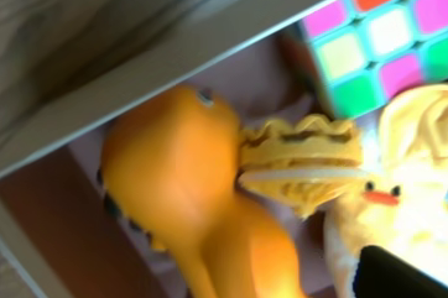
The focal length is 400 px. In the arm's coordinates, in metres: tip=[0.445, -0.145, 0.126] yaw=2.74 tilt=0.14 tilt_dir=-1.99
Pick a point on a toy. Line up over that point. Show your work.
Toy: at (171, 145)
Where the gripper would land: (174, 144)
Offset right in the picture ≈ -0.001 m
Offset up in the picture ≈ 0.000 m
Picture right, in the arm's axes = (cos(yaw), sin(yaw)) = (cos(2.74), sin(2.74)) = (-0.920, 0.391)
Picture up, in the arm's axes = (-sin(yaw), cos(yaw)) = (-0.391, -0.920)
Move = offset right × picture right + offset up × picture up = -0.001 × (-0.920, 0.391) + 0.000 × (-0.391, -0.920) = (0.001, 0.000) m
New position = tip + move = (0.445, -0.145) + (0.001, 0.000) = (0.446, -0.145) m
Length of the move = √(0.001² + 0.000²) = 0.001 m
Lined up before moving (within 0.02 m)? 0.001 < 0.02, so yes
